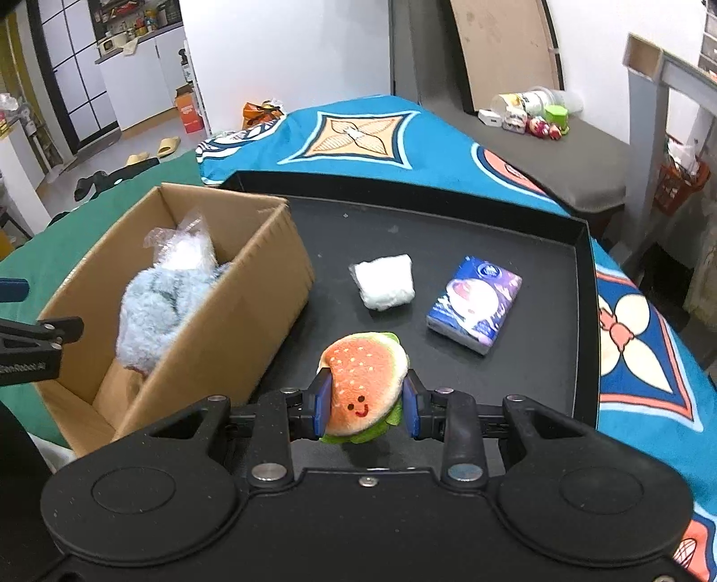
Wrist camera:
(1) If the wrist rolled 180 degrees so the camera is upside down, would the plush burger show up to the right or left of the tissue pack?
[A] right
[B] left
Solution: A
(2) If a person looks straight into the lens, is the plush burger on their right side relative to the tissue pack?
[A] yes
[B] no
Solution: A
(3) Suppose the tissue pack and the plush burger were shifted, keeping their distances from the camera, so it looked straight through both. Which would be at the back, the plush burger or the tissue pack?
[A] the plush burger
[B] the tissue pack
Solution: B
